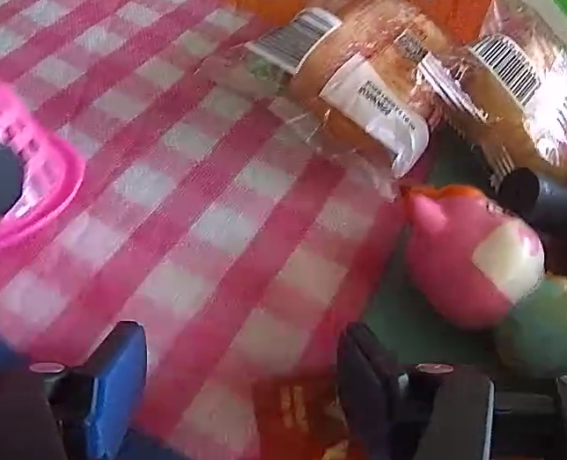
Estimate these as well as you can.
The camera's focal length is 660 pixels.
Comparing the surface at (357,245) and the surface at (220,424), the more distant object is the surface at (357,245).
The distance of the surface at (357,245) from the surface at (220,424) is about 8 centimeters.
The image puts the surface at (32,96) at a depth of 23 centimeters.
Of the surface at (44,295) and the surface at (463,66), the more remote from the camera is the surface at (463,66).
